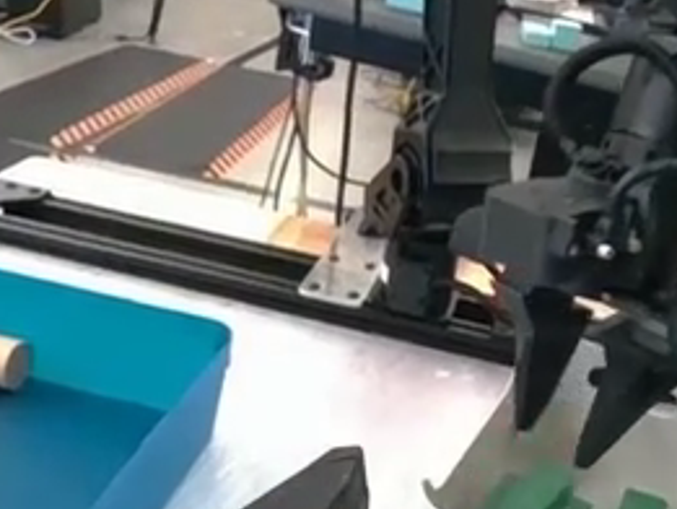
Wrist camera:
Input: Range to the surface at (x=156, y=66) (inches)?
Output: Its depth is about 160.2 in.
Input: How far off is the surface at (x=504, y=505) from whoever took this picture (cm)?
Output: It's roughly 45.5 cm from the lens.
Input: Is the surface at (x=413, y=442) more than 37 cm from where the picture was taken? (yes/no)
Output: Yes
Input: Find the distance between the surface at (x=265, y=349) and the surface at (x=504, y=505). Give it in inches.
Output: ~8.5 in
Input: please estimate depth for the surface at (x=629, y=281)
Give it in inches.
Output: Roughly 14.4 in from the viewpoint.
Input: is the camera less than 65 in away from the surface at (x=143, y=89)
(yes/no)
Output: No
